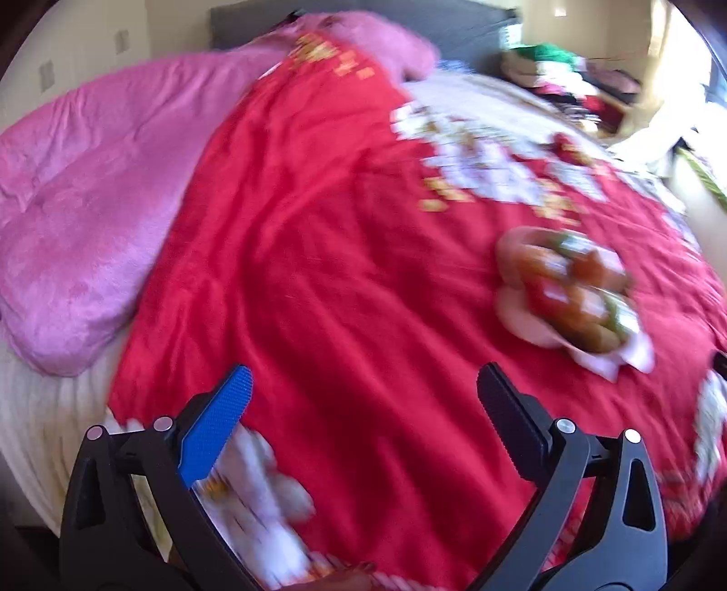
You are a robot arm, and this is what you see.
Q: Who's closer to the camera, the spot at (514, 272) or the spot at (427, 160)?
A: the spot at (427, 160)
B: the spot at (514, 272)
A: B: the spot at (514, 272)
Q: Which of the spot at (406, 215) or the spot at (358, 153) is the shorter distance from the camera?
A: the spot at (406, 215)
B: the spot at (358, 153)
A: A: the spot at (406, 215)
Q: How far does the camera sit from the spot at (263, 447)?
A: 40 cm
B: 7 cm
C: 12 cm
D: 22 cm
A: C: 12 cm
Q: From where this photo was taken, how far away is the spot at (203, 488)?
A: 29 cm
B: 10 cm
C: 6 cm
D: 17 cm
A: B: 10 cm
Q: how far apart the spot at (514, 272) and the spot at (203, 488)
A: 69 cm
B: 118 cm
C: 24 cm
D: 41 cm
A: C: 24 cm
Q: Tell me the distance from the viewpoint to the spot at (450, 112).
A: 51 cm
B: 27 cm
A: A: 51 cm
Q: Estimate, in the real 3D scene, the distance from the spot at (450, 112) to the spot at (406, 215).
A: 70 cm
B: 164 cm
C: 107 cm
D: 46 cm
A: D: 46 cm
